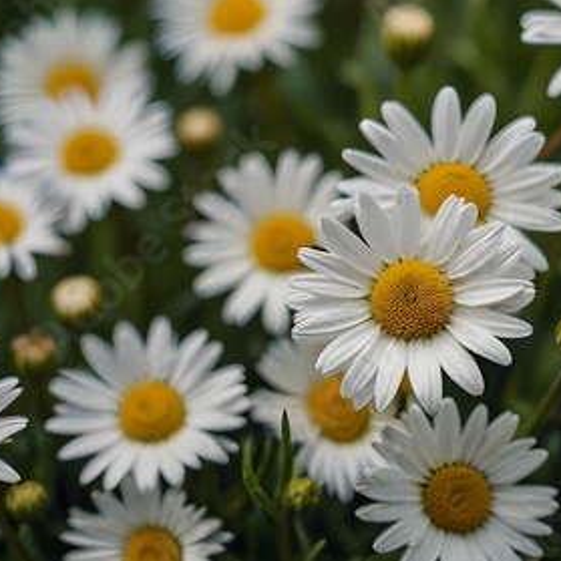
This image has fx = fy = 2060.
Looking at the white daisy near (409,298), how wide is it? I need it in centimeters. The physical width of the white daisy near (409,298) comes out to 4.2 centimeters.
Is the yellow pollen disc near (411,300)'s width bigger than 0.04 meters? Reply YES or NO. NO
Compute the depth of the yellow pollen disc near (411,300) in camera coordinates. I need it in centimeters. The yellow pollen disc near (411,300) has a depth from the camera of 36.7 centimeters.
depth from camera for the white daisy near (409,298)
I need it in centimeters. The white daisy near (409,298) is at a depth of 36.7 centimeters.
